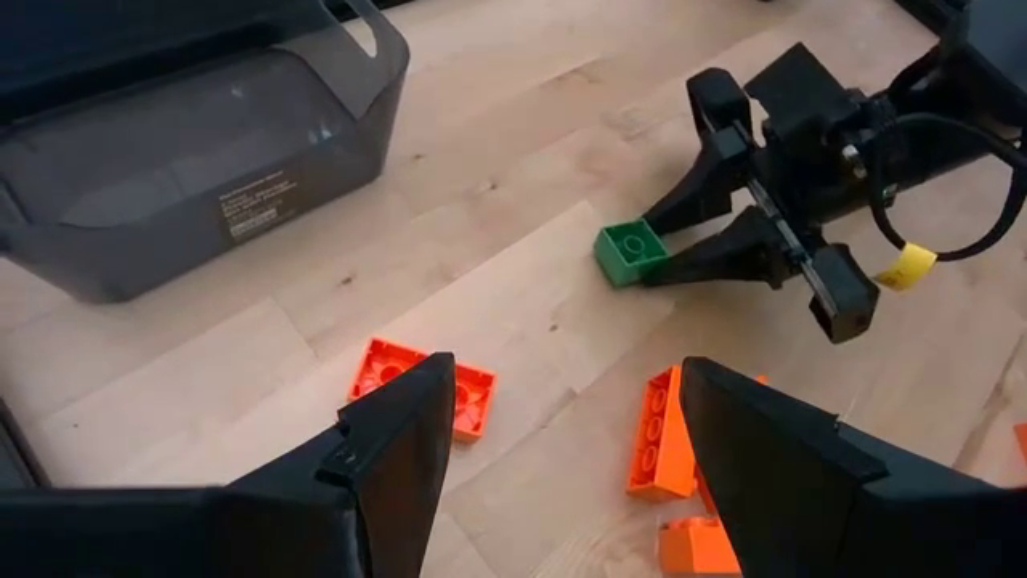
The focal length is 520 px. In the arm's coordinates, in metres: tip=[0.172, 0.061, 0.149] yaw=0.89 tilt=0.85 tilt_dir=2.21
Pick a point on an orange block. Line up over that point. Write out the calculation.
Orange block: pixel (661, 479)
Where the gripper would land: (447, 481)
Offset right in the picture ≈ 0.098 m
Offset up in the picture ≈ 0.000 m
Picture right, in the arm's axes = (cos(yaw), sin(yaw)) = (cos(0.89), sin(0.89)) = (0.629, 0.777)
Picture up, in the arm's axes = (-sin(yaw), cos(yaw)) = (-0.777, 0.629)
Move = offset right × picture right + offset up × picture up = 0.098 × (0.629, 0.777) + 0.000 × (-0.777, 0.629) = (0.062, 0.076) m
New position = tip + move = (0.172, 0.061) + (0.062, 0.076) = (0.234, 0.137) m
Distance to move = √(0.062² + 0.076²) = 0.098 m
Lined up before the move (within 0.02 m)? 0.098 ≥ 0.02, so no
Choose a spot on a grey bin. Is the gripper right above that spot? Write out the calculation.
Grey bin: pixel (158, 170)
Where the gripper would land: (447, 481)
Offset right in the picture ≈ -0.172 m
Offset up in the picture ≈ 0.159 m
Picture right, in the arm's axes = (cos(yaw), sin(yaw)) = (cos(0.89), sin(0.89)) = (0.629, 0.777)
Picture up, in the arm's axes = (-sin(yaw), cos(yaw)) = (-0.777, 0.629)
Move = offset right × picture right + offset up × picture up = -0.172 × (0.629, 0.777) + 0.159 × (-0.777, 0.629) = (-0.232, -0.034) m
New position = tip + move = (0.172, 0.061) + (-0.232, -0.034) = (-0.060, 0.027) m
Distance to move = √((-0.232)² + (-0.034)²) = 0.234 m
Lined up (within 0.02 m)? 0.234 ≥ 0.02, so no
